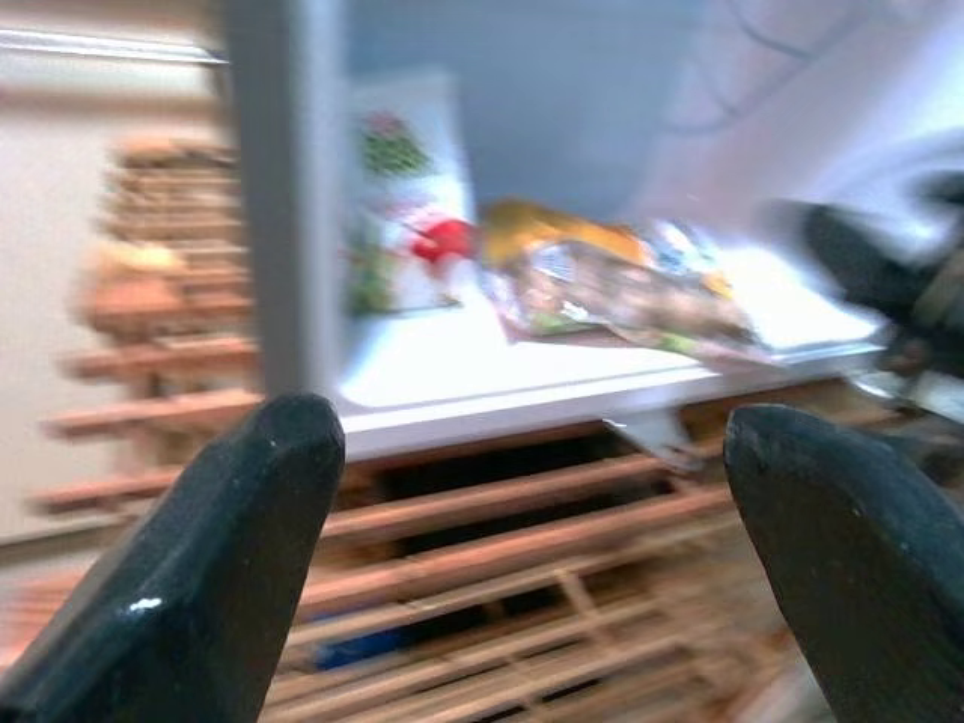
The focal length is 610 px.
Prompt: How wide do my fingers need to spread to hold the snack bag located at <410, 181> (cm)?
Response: 5.9

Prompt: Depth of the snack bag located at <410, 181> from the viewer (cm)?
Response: 30.3

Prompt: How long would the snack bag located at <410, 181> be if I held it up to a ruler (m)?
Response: 0.118

